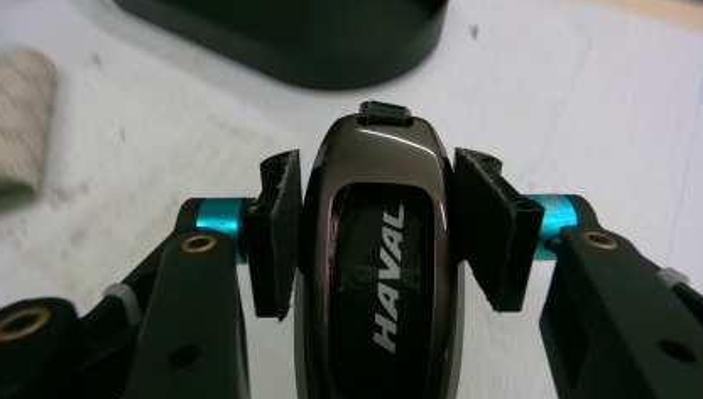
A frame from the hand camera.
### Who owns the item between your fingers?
I can't tell from the photo.

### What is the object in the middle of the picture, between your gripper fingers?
A HAVAL car key fob

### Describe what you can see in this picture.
Two black gripper fingers with blue metallic parts are on either side of a glossy dark HAVAL key fob, above a whitish, smudged surface with a black object at the top and a beige object at the left edge.

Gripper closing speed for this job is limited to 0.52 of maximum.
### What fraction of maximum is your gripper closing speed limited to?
My gripper closing speed is limited to 0.52 of maximum.

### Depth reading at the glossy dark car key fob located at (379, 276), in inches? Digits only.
3.5

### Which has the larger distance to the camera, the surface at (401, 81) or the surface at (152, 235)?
surface at (401, 81)

